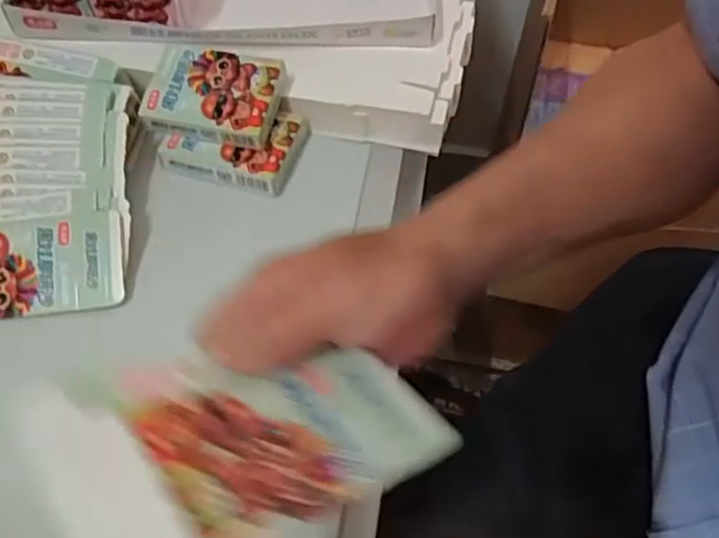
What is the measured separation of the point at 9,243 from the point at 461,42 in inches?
14.91

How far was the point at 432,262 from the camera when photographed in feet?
0.982

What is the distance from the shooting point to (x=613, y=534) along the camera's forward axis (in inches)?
16.03

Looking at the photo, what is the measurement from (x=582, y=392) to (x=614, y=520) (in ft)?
0.255

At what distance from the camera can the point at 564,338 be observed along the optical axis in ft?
1.492

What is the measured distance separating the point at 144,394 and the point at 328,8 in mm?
482

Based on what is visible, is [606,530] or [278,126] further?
[278,126]

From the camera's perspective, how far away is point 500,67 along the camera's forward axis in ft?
4.344

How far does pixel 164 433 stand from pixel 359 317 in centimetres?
9.5

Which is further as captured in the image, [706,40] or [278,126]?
[278,126]

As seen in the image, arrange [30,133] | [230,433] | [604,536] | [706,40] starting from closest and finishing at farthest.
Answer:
[230,433], [706,40], [604,536], [30,133]

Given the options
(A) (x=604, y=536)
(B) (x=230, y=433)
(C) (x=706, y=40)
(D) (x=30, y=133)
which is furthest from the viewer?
(D) (x=30, y=133)

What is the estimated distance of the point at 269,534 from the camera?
0.689ft

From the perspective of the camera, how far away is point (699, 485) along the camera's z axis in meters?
0.326

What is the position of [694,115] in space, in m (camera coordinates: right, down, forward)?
(0.183, -0.084, 0.371)

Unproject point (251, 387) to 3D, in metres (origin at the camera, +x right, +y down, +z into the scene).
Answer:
(-0.042, 0.046, 0.257)

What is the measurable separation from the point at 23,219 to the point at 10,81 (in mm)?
115

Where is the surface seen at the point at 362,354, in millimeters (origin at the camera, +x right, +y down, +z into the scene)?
(1, 38, 293)

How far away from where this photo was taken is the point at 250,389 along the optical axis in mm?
255

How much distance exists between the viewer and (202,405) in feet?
0.784

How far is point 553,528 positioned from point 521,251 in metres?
0.187

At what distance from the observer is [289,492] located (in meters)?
0.224

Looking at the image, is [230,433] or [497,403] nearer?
[230,433]
